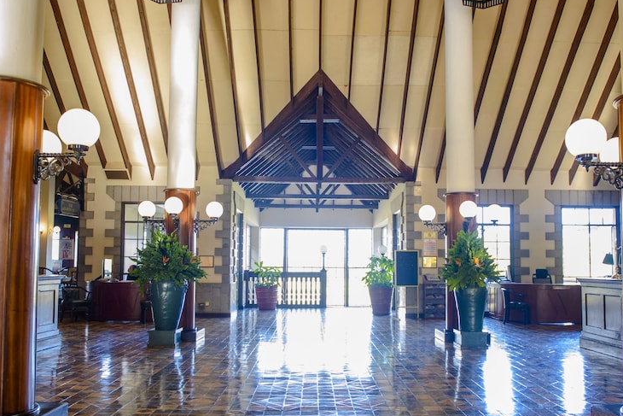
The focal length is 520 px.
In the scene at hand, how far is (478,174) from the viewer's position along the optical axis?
11207 mm

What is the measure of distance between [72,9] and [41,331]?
17.1ft

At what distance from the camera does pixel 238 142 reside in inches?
426

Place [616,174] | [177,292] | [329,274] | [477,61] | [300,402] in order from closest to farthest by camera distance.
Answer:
[616,174]
[300,402]
[177,292]
[477,61]
[329,274]

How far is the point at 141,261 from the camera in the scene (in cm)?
687

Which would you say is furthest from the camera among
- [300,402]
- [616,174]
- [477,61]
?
[477,61]

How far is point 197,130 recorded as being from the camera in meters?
10.7

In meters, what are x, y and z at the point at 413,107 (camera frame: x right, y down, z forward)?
(1.99, -1.95, 10.16)

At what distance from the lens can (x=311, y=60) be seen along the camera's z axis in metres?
9.79

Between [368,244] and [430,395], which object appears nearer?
[430,395]

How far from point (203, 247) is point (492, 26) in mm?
6974

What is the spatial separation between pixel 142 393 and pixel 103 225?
7.55 metres

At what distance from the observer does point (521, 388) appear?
4.56 meters

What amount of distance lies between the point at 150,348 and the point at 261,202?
11.3 metres

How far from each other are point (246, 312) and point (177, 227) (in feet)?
16.3

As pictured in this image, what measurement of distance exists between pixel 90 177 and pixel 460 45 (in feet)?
26.1

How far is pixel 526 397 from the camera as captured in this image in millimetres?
4227

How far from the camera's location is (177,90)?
25.2 ft

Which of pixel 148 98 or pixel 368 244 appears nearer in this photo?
pixel 148 98

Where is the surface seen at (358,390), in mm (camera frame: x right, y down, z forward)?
(421, 1625, 4539)

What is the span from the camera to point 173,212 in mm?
7292

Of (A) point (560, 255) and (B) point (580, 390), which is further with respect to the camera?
(A) point (560, 255)

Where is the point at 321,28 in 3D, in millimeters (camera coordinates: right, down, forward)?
(177, -3134, 9292)
